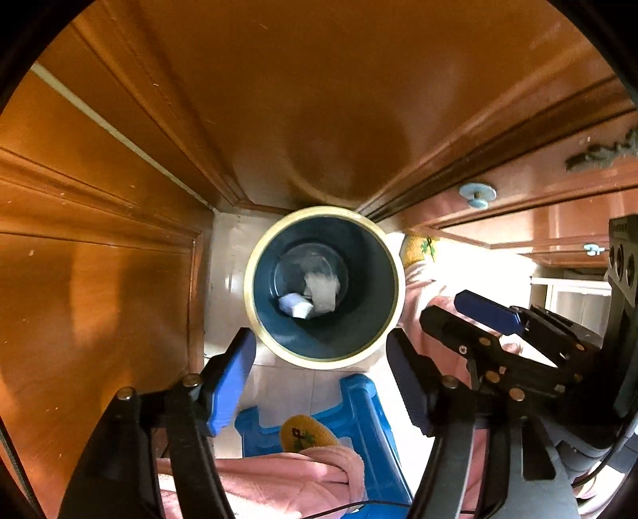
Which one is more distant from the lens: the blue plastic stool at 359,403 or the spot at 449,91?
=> The blue plastic stool at 359,403.
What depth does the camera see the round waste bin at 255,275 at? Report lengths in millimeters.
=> ~352 mm.
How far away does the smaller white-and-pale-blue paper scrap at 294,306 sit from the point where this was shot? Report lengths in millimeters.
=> ~512 mm.
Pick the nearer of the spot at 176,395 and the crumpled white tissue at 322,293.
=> The spot at 176,395.
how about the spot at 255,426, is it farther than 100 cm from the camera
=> No.
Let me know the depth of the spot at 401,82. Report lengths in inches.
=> ~3.5 in.
